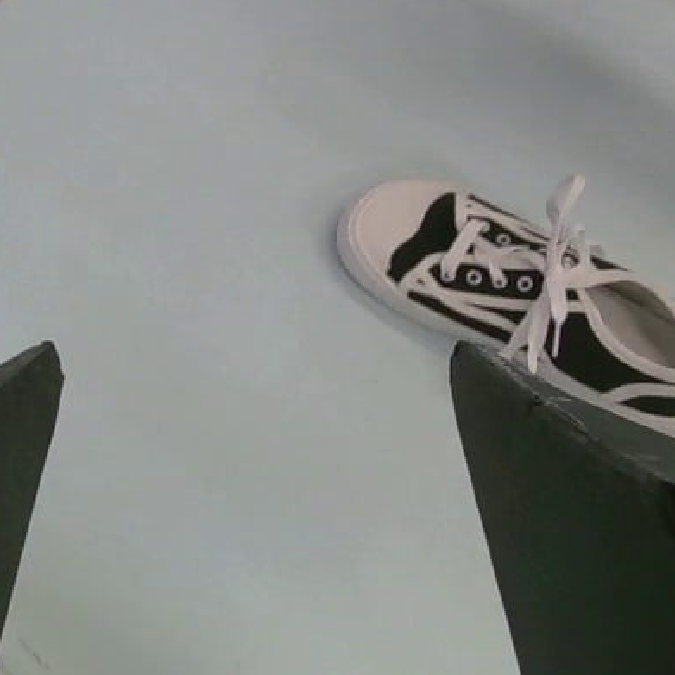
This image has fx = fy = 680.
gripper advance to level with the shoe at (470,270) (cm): 18.1
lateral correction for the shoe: right
